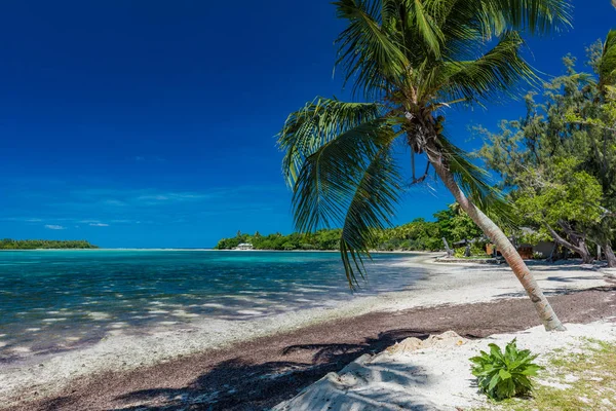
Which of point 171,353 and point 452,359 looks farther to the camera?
point 171,353

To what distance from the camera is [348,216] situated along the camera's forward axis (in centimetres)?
503

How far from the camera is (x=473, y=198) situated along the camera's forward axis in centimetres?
681

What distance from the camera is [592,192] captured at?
43.0ft

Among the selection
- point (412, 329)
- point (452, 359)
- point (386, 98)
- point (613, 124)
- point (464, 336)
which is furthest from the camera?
point (613, 124)

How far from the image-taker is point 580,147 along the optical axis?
23875 mm

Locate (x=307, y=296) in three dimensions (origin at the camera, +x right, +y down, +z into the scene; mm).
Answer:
(-25, 4350, 17844)

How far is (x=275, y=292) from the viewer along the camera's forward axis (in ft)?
64.9

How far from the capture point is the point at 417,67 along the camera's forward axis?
19.1 feet

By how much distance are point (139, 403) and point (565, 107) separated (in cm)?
2793

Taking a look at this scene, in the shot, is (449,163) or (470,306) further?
(470,306)

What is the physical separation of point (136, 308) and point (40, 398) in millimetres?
9089

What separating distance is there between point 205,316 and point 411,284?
13.1 m

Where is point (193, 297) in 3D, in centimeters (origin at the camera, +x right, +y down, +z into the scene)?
(-559, 449, 1820)

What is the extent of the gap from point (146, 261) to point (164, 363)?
217 ft

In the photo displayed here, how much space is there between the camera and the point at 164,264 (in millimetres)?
54781

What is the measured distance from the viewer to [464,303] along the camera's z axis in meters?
12.8

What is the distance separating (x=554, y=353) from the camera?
16.3ft

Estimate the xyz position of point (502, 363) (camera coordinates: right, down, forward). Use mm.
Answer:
(1995, 1616, 3822)

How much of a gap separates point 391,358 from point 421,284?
17237 mm

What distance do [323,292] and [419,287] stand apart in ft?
16.8

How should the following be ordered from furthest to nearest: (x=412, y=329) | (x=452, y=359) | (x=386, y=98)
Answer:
(x=412, y=329), (x=386, y=98), (x=452, y=359)

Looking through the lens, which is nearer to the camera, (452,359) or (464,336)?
(452,359)
